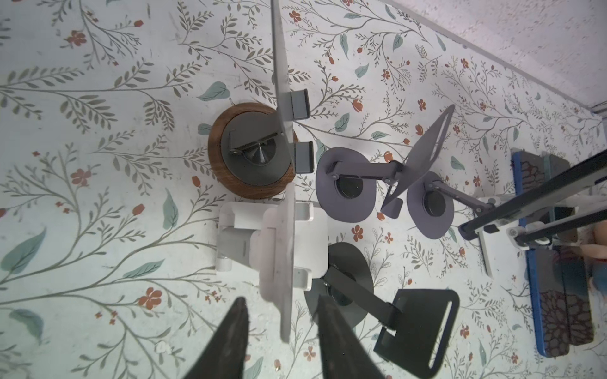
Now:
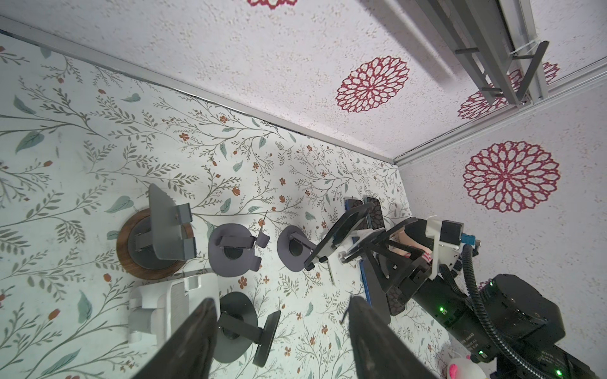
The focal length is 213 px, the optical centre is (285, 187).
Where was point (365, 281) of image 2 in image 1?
[536, 281]
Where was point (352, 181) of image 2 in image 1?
[526, 126]
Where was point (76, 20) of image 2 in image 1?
out of view
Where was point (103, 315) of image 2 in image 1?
[190, 226]
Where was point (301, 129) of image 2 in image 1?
[452, 35]
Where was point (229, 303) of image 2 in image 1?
[339, 256]
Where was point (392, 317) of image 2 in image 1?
[571, 347]
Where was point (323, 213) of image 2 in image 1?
[477, 164]
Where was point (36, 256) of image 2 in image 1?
[123, 135]
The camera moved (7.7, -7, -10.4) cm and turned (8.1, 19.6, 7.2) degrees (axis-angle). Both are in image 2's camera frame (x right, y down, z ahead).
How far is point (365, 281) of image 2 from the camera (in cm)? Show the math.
Same point in image 1: (536, 281)
Lens distortion: small, but non-square pixels can throw off triangulation
Estimated depth ≈ 52.3 cm
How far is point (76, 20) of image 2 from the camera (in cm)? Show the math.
Same point in image 1: out of view, so can't triangulate
Estimated depth ≈ 31.1 cm
